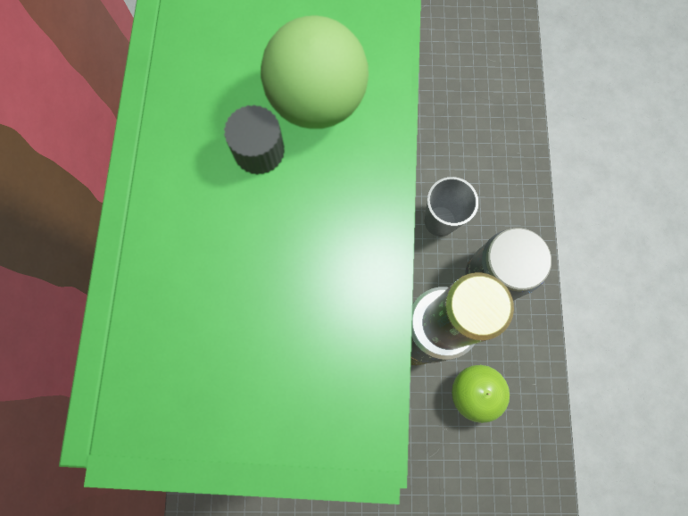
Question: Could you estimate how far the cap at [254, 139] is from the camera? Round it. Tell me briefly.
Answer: About 11 in.

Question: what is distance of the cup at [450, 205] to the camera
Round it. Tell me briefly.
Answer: It's about 31 in away.

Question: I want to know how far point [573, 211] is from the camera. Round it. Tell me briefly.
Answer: 69 in from the camera.

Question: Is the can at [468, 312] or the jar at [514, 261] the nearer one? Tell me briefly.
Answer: The closer one is the can.

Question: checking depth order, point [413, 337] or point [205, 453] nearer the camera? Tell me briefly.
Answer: Point [205, 453] is nearer the lens.

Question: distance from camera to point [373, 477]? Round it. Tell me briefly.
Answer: Maybe 11 in.

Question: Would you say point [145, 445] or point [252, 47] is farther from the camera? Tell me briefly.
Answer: Point [252, 47] is more distant.

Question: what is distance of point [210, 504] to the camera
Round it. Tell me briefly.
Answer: 28 in from the camera.

